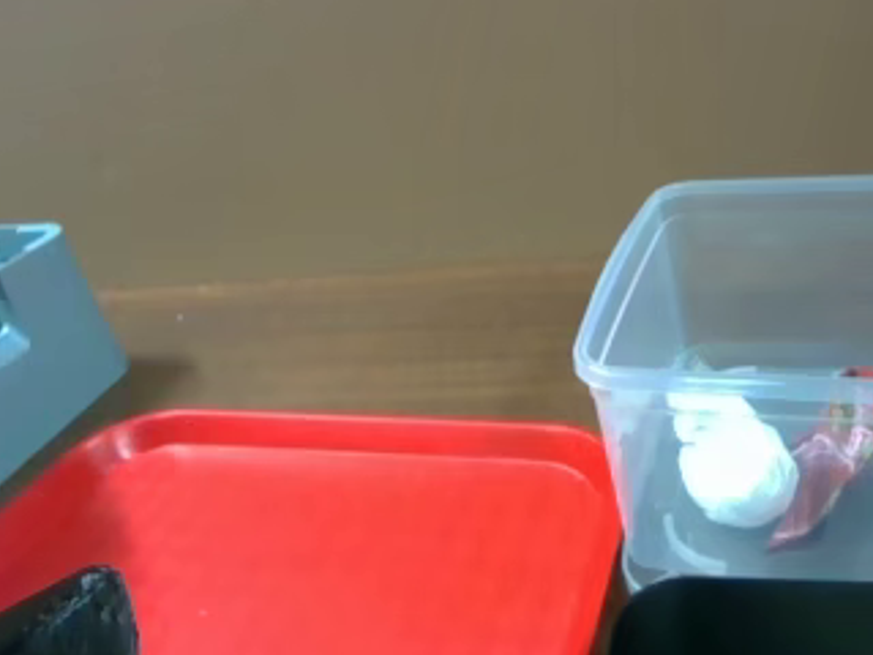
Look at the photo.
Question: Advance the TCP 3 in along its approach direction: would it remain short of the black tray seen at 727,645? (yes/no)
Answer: yes

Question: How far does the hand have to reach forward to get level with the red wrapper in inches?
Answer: 6.4 in

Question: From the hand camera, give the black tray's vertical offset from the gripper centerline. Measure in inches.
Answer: down 6.3 in

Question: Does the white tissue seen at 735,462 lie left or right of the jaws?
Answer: right

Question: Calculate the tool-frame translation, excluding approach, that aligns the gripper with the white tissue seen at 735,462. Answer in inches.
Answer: right 2.3 in and down 4.2 in

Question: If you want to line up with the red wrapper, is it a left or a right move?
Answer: right

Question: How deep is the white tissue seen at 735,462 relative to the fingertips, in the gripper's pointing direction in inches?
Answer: 7.0 in

